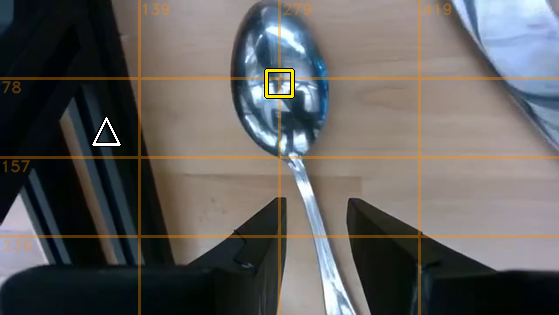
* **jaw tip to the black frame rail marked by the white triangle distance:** 0.106 m
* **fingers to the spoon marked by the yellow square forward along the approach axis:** 0.021 m
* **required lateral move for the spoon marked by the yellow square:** left
